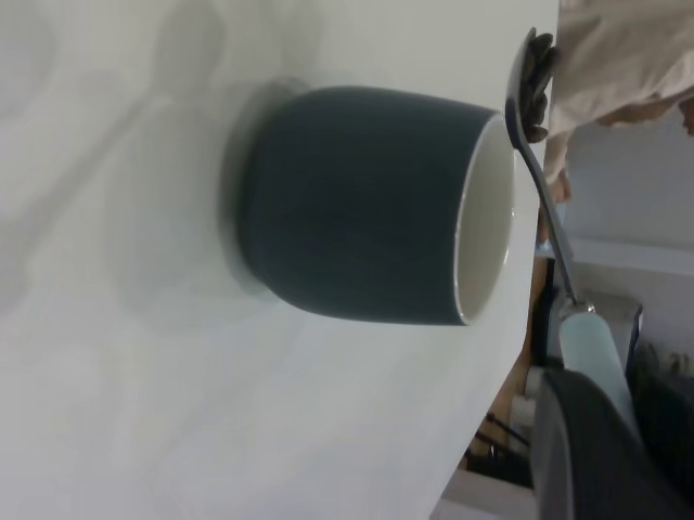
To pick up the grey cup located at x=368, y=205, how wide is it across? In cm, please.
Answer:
Something like 11.7 cm.
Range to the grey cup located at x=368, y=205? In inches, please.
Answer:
Looks like 9.4 in.
